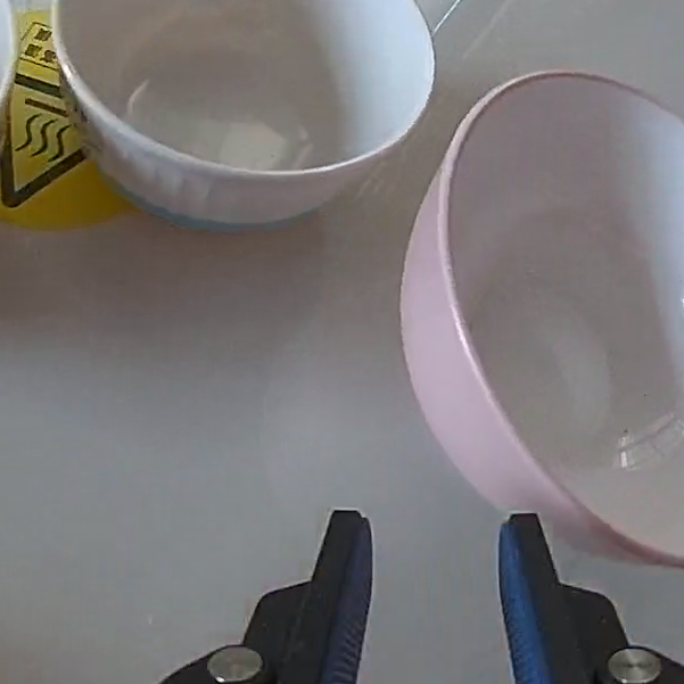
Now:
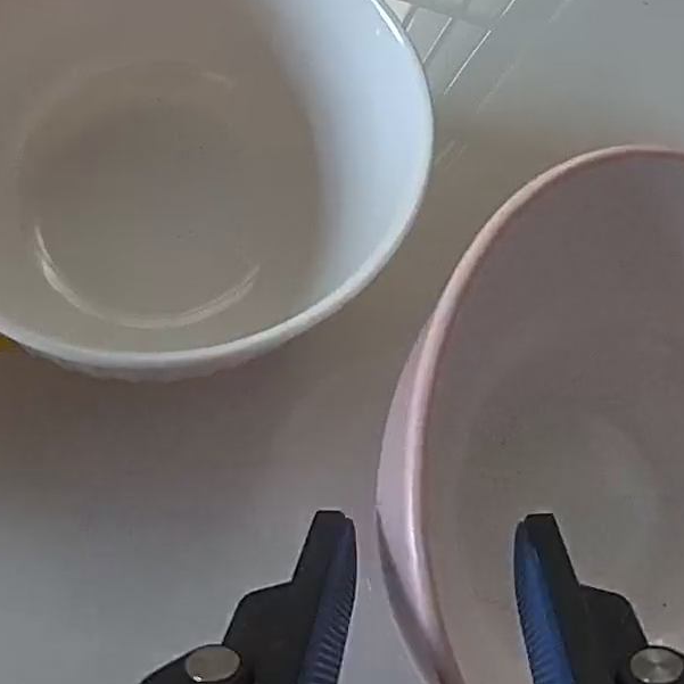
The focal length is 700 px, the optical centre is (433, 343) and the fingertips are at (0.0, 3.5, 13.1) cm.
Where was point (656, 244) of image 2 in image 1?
[590, 143]
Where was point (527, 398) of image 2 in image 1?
[501, 265]
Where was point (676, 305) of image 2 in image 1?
[607, 193]
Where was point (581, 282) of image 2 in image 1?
[538, 170]
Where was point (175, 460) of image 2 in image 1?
[228, 317]
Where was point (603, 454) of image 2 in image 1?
[559, 320]
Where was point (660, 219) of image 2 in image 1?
[593, 127]
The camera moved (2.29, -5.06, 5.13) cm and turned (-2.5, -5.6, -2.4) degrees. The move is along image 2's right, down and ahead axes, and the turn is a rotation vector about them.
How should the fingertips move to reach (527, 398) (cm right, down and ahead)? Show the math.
Match in image 1: (501, 265)
Lens distortion: small
Corrected for the turn = (501, 265) rotated by (2.5, 5.6, 2.4) degrees = (575, 237)
Shift in y = 237 - 398 = -161 px
Pixels from centre = 237 - 343 = -106 px
Depth = (focal length * move down - pixels from centre * move ahead) / shift = (700 * (-5.06) - (-106) * 5.13) / (-161) = (-3542 - (-543.78)) / (-161) = -2998.22 / (-161) = 18.6 cm
Right of the camera = (x - centre x) * depth / focal length = (527 - 433) * 18.6 / 700 = 2.5 cm
Down from the camera = (y - centre y) * depth / focal length = (398 - 343) * 18.6 / 700 = 1.5 cm
From the fingertips = (right, down, depth) - fingertips = (2.5, 1.5, 18.6) - (0.0, 3.5, 13.1) = (2.5, -2.0, 5.5) cm
Between the fingers? no
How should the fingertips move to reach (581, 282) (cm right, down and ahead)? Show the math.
Match in image 1: (538, 170)
Lens distortion: small
Corrected for the turn = (538, 170) rotated by (2.5, 5.6, 2.4) degrees = (619, 139)
Shift in y = 139 - 282 = -143 px
Pixels from centre = 139 - 343 = -204 px
Depth = (focal length * move down - pixels from centre * move ahead) / shift = (700 * (-5.06) - (-204) * 5.13) / (-143) = (-3542 - (-1046.52)) / (-143) = -2495.48 / (-143) = 17.5 cm
Right of the camera = (x - centre x) * depth / focal length = (581 - 433) * 17.5 / 700 = 3.7 cm
Down from the camera = (y - centre y) * depth / focal length = (282 - 343) * 17.5 / 700 = -1.5 cm
From the fingertips = (right, down, depth) - fingertips = (3.7, -1.5, 17.5) - (0.0, 3.5, 13.1) = (3.7, -5.0, 4.4) cm
Between the fingers? no
